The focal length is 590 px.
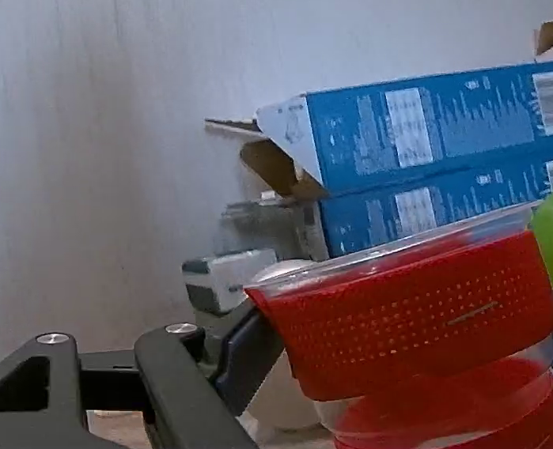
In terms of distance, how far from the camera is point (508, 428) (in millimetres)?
112

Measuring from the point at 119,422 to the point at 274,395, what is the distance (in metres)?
0.120

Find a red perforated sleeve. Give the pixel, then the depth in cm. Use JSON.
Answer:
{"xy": [410, 317], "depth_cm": 11.4}

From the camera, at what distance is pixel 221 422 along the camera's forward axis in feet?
0.258

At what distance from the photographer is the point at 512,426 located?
0.112m

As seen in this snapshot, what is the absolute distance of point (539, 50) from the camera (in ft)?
2.888

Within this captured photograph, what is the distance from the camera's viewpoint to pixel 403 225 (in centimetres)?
58.0

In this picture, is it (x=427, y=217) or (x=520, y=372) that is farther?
(x=427, y=217)

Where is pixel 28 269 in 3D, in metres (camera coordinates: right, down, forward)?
(-0.351, 0.069, 0.778)

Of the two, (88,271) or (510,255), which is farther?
(88,271)

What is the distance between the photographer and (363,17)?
84.7cm

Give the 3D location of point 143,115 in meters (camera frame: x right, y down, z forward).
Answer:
(-0.190, -0.146, 0.805)

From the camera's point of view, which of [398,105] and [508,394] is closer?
[508,394]

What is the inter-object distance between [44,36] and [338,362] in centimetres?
81.3

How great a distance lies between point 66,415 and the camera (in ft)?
0.256

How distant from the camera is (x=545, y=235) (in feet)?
1.042

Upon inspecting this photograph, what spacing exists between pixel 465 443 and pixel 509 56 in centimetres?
89.9

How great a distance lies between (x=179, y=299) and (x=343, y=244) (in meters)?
0.314
